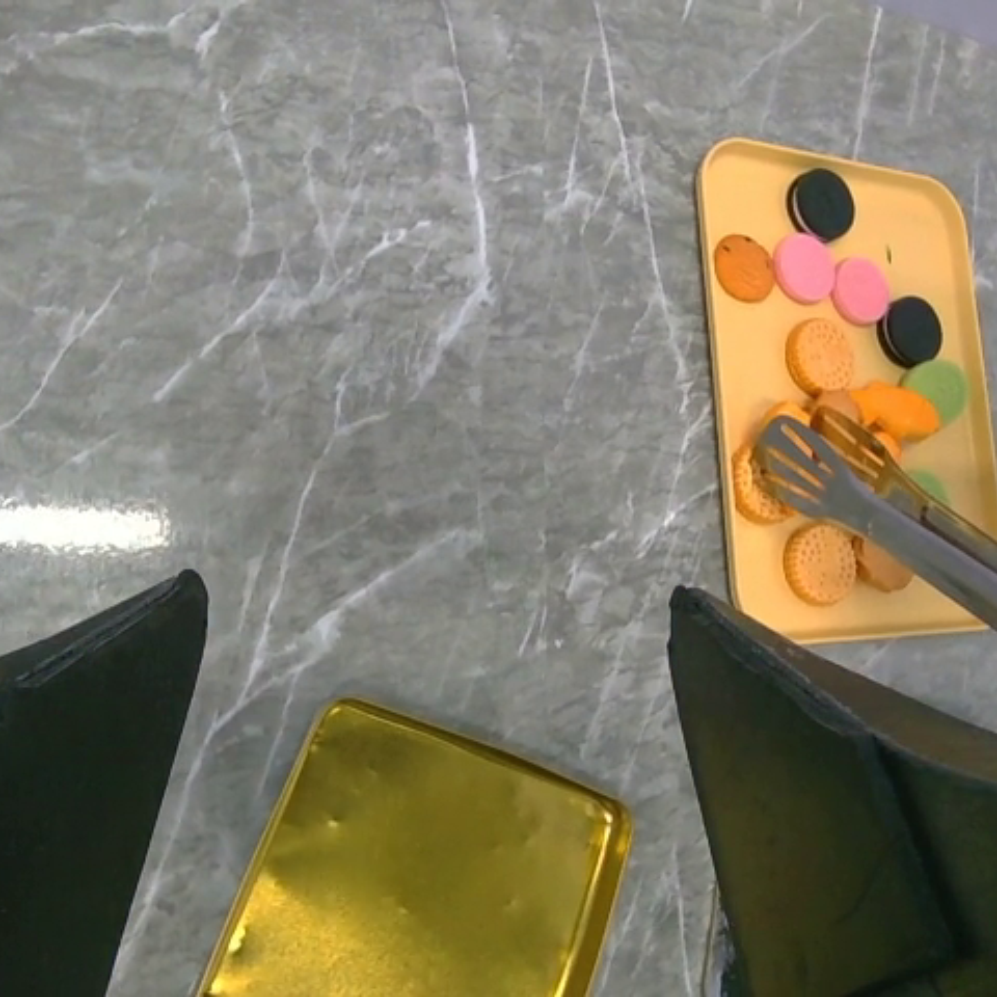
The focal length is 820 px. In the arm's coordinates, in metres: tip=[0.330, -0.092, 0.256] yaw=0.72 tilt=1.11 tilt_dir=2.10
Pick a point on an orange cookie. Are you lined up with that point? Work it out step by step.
Orange cookie: pixel (744, 268)
Spot straight below the gripper: (260, 634)
Offset right in the picture ≈ 0.268 m
Offset up in the picture ≈ 0.225 m
Picture right, in the arm's axes = (cos(yaw), sin(yaw)) = (cos(0.72), sin(0.72)) = (0.752, 0.659)
Picture up, in the arm's axes = (-sin(yaw), cos(yaw)) = (-0.659, 0.752)
Move = offset right × picture right + offset up × picture up = 0.268 × (0.752, 0.659) + 0.225 × (-0.659, 0.752) = (0.053, 0.346) m
Target = tip + move = (0.330, -0.092) + (0.053, 0.346) = (0.383, 0.254) m
Distance to move = √(0.053² + 0.346²) = 0.350 m
Lined up (within 0.02 m)? 0.350 ≥ 0.02, so no
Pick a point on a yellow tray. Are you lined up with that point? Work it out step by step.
Yellow tray: pixel (430, 863)
Spot straight below the gripper: (260, 634)
Offset right in the picture ≈ 0.085 m
Offset up in the picture ≈ -0.104 m
Picture right, in the arm's axes = (cos(yaw), sin(yaw)) = (cos(0.72), sin(0.72)) = (0.752, 0.659)
Picture up, in the arm's axes = (-sin(yaw), cos(yaw)) = (-0.659, 0.752)
Move = offset right × picture right + offset up × picture up = 0.085 × (0.752, 0.659) + (-0.104) × (-0.659, 0.752) = (0.132, -0.022) m
Target = tip + move = (0.330, -0.092) + (0.132, -0.022) = (0.462, -0.114) m
Distance to move = √(0.132² + (-0.022)²) = 0.134 m
Lined up (within 0.02 m)? 0.134 ≥ 0.02, so no
